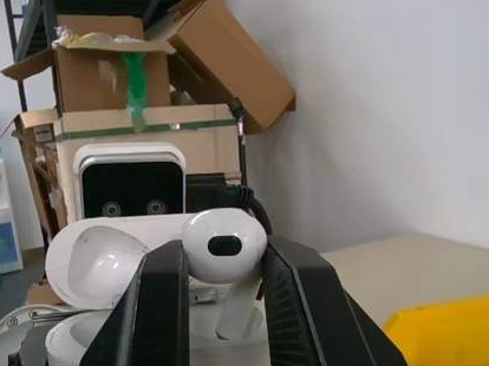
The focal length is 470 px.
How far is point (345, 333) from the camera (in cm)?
6.5
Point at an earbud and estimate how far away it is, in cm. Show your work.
Pixel: (222, 239)
Edges: (183, 246), (265, 246)
Size in pixels = 265 - 183 = 82 px
Physical size ~ 1.7 cm
Depth = focal length * physical size / size in pixels = 470 * 1.7 / 82 = 9.7 cm
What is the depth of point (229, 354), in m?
0.105
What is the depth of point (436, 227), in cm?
85.3
